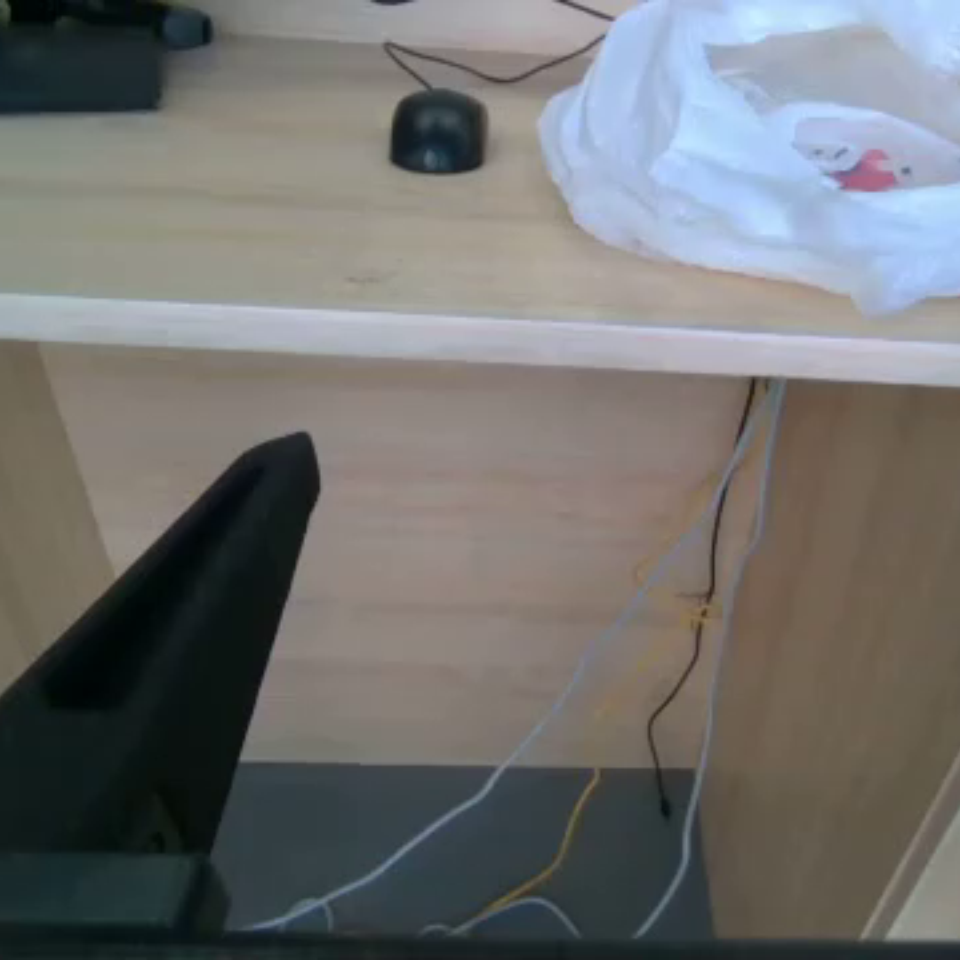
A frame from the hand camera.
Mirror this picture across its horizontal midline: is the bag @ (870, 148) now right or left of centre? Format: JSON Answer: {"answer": "right"}
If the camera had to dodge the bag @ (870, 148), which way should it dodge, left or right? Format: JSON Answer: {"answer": "left"}
